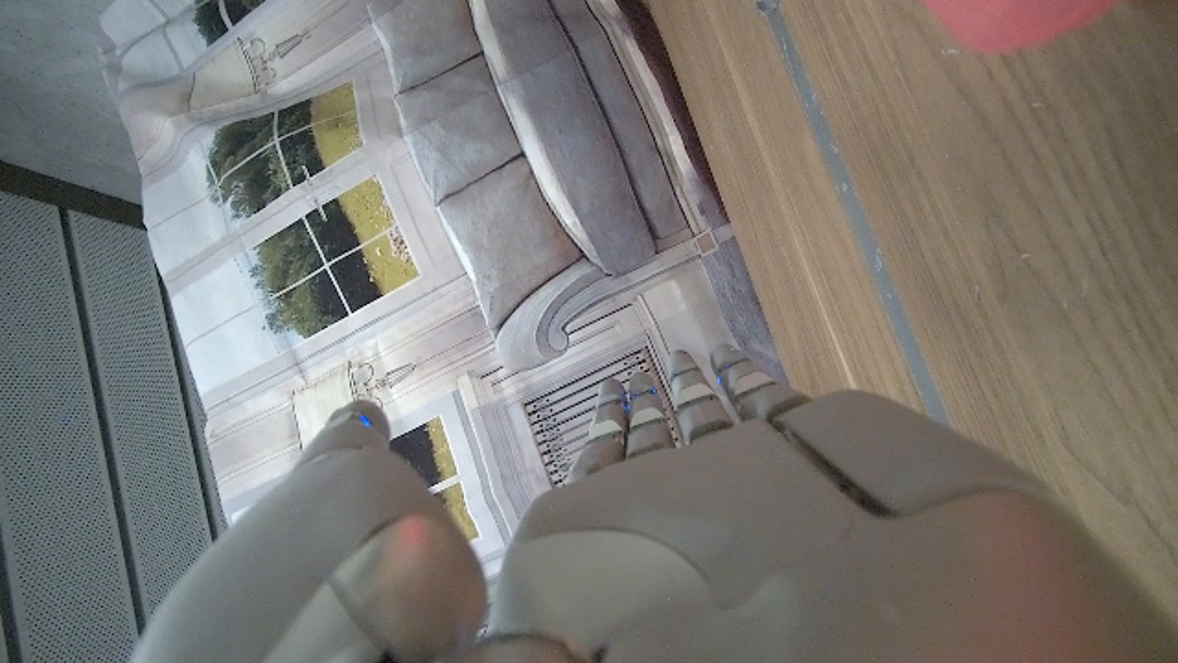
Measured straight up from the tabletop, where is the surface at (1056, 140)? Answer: Its height is 0 millimetres.
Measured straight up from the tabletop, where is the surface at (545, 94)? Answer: Its height is 184 millimetres.
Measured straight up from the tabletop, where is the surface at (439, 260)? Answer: It's 418 millimetres up.
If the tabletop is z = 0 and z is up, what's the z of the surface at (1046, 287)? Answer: Its height is 0 millimetres.
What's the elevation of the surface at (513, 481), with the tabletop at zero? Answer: It's 396 millimetres up.
